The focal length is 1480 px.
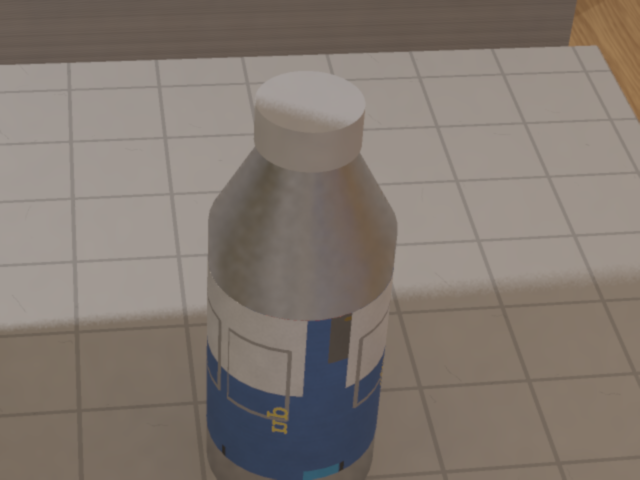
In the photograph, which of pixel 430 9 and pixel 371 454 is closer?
pixel 371 454

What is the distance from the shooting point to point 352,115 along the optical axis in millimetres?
397

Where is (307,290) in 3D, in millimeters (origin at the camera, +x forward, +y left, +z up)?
(408, 3, -14)

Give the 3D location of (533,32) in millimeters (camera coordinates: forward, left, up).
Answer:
(767, -110, 107)

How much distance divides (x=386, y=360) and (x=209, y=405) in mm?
84

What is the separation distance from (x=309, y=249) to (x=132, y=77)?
273mm

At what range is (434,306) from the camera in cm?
54.7

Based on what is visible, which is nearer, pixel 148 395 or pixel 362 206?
pixel 362 206

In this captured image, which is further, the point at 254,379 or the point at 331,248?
the point at 254,379

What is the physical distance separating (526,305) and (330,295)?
0.157 metres

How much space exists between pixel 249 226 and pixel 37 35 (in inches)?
13.84

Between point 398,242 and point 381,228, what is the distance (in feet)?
0.519

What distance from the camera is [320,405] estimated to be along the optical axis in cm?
43.8

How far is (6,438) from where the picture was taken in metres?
0.485

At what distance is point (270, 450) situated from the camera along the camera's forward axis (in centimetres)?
45.0

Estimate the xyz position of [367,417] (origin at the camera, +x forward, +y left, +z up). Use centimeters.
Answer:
(45.7, -1.5, -5.5)

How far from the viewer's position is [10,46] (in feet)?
2.385

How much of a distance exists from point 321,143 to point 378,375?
0.092 m

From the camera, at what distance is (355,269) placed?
1.346ft

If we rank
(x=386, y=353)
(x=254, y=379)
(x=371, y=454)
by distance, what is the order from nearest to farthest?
(x=254, y=379) → (x=371, y=454) → (x=386, y=353)

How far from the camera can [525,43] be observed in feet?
2.527

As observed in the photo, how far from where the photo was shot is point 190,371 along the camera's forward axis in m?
0.513

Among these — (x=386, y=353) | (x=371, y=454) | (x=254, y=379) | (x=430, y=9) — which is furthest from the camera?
(x=430, y=9)
